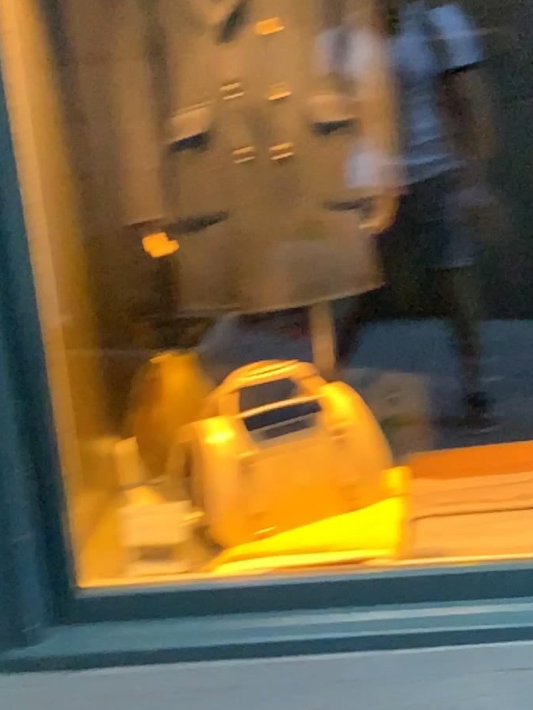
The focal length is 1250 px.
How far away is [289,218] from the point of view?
2572mm

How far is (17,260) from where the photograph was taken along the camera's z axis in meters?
2.19

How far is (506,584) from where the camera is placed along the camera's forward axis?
2.25 meters

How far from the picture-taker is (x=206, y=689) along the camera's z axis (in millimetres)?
2222

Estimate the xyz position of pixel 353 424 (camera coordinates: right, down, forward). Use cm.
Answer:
(18, 15, 262)

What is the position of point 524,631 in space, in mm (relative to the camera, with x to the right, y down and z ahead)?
(451, 483, 2161)

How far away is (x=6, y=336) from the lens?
2214mm

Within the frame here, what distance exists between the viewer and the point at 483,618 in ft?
7.17

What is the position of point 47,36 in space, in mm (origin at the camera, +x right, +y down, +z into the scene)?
(-459, -669, 2638)

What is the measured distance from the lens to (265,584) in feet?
7.45

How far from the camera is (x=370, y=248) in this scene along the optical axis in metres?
2.53

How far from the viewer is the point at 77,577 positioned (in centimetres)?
248
